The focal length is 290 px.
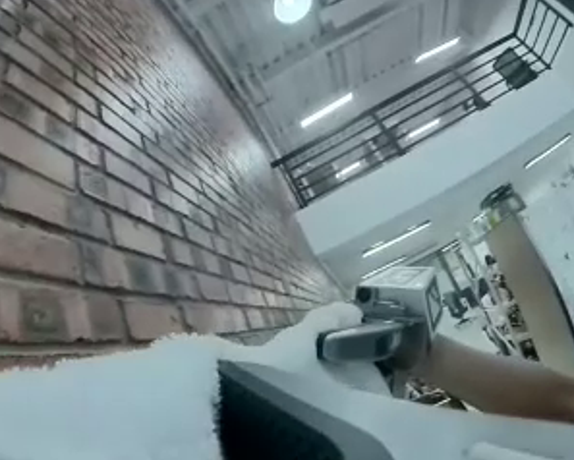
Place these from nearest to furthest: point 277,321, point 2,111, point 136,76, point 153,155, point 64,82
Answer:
point 2,111
point 64,82
point 153,155
point 136,76
point 277,321

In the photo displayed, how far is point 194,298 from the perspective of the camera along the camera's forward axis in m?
0.44

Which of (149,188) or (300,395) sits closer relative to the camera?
(300,395)

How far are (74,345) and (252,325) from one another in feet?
1.52

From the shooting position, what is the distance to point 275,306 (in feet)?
2.89

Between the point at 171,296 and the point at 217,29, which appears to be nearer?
the point at 171,296

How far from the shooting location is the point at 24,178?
0.673 ft

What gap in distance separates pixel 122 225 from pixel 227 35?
13.641ft

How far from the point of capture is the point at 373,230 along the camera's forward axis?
331.2 cm

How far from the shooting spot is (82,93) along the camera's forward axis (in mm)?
365

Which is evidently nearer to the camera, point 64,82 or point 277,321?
point 64,82

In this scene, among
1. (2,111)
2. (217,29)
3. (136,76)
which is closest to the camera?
(2,111)

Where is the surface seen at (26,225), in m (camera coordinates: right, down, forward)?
(-0.228, -0.004, 0.191)

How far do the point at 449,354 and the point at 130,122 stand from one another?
25.10 inches

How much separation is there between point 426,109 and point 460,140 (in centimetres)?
68.0

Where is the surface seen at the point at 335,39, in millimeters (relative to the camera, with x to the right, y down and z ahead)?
(881, -2915, 4194)

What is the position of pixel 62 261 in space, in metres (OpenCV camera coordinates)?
(-0.207, 0.032, 0.219)

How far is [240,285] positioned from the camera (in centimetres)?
68.1

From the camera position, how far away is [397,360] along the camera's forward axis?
12.16 inches

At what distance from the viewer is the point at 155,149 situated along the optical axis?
0.56 metres

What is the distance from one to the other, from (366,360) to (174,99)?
0.97m

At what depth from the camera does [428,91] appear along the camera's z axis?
3.81m

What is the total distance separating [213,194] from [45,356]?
0.67 meters
